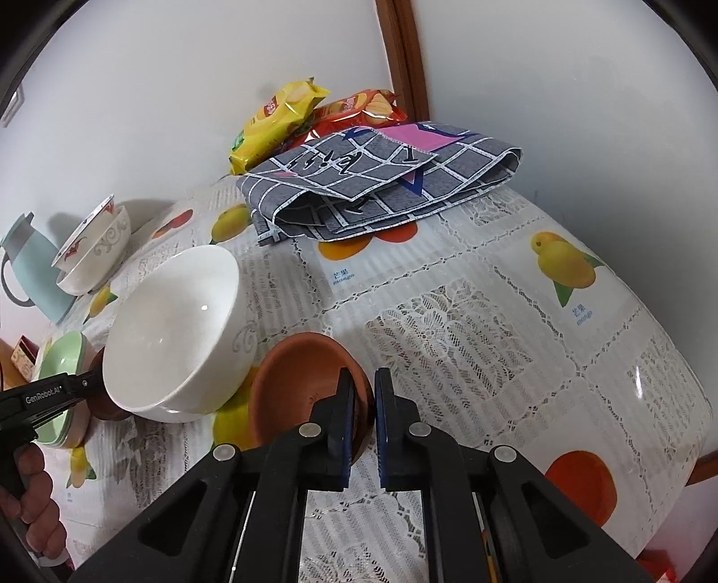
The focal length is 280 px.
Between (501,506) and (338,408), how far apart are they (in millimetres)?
59

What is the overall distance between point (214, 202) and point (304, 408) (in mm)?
372

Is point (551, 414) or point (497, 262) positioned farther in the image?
point (497, 262)

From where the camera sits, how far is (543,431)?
4.34 inches

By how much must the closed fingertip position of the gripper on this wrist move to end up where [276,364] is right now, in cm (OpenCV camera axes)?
(-4.3, -0.9, -0.6)

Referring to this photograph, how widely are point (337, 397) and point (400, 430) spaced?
26 millimetres

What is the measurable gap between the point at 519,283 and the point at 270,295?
18.3cm

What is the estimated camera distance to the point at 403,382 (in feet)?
0.482

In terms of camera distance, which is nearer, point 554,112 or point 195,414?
point 195,414

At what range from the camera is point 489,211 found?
22.1cm

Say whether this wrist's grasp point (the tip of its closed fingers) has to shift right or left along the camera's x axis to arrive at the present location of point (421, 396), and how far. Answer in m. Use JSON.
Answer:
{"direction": "right", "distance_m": 0.029}

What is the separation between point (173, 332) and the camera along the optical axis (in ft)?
0.592

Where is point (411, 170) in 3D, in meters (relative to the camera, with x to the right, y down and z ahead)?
(0.042, -0.121, 0.226)

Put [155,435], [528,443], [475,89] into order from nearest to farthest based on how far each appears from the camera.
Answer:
[528,443] → [155,435] → [475,89]

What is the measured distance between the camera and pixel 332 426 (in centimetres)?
7.9

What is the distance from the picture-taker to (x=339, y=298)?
0.631ft

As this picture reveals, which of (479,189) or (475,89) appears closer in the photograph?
(479,189)

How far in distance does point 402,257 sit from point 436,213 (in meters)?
0.062

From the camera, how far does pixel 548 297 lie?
15.3 cm

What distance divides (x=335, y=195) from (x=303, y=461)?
0.179 m

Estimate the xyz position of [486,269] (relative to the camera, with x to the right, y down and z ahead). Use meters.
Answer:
(0.085, -0.026, 0.181)

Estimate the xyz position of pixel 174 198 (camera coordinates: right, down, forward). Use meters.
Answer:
(-0.385, -0.216, 0.430)

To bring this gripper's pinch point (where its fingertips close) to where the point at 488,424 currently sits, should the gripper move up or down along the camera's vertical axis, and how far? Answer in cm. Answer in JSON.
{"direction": "down", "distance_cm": 2.4}

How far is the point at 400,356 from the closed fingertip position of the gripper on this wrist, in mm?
35

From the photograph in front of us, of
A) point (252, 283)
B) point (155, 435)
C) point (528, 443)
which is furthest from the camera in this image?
point (252, 283)

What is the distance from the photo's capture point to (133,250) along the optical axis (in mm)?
342

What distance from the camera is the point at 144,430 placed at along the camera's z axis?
5.84 inches
